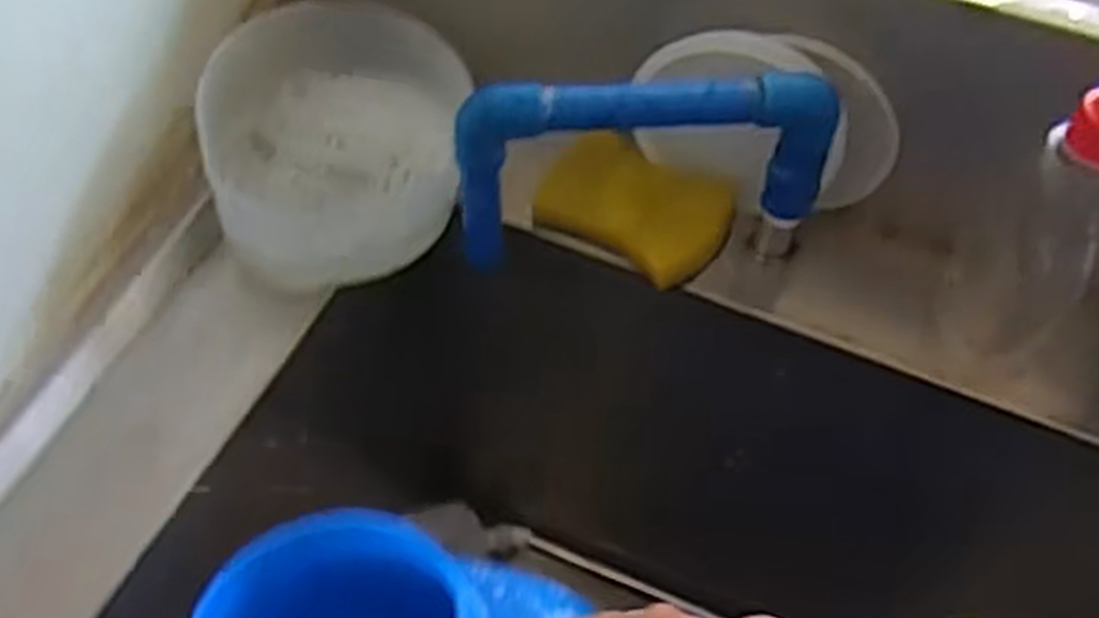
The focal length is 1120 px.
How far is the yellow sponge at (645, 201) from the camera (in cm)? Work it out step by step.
Opposite edges: (551, 165), (721, 250)
Actual size: about 10.3 cm
Size in the image = sqrt((721 - 551)^2 + (250 - 165)^2) = 190 px
Distance = focal length * actual size / size in the image = 1120 * 10.3 / 190 = 60.7 cm
